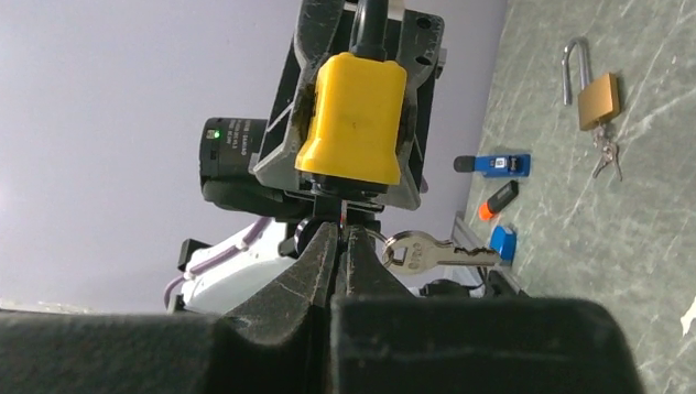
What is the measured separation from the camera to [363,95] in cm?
13.0

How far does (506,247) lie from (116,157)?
688mm

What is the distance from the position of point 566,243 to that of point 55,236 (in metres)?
0.898

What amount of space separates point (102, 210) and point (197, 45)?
0.365m

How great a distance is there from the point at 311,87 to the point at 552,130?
0.546 meters

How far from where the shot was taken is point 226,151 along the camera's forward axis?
11.81 inches

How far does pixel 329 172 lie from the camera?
133mm

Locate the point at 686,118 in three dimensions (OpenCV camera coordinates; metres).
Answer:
(0.297, -0.069, 0.402)

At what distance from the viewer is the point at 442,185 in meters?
0.901

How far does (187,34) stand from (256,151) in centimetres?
58.3

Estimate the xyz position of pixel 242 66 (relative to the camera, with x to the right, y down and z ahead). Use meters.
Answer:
(-0.178, -0.222, 0.806)

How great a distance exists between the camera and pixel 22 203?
2.993ft

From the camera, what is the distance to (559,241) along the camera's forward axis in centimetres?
58.2

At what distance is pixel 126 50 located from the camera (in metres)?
0.801

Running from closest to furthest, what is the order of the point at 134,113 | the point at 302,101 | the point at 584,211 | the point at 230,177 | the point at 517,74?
the point at 302,101 → the point at 230,177 → the point at 584,211 → the point at 517,74 → the point at 134,113

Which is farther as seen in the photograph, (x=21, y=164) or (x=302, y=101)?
(x=21, y=164)

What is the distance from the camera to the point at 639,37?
0.465 metres

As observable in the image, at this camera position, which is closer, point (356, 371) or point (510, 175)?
point (356, 371)

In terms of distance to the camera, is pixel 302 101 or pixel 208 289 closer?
pixel 302 101

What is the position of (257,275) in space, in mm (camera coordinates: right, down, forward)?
(-79, 68, 426)

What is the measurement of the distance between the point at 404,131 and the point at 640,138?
1.336ft

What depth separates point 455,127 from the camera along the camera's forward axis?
33.72 inches

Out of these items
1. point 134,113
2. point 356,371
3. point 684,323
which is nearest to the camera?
point 356,371
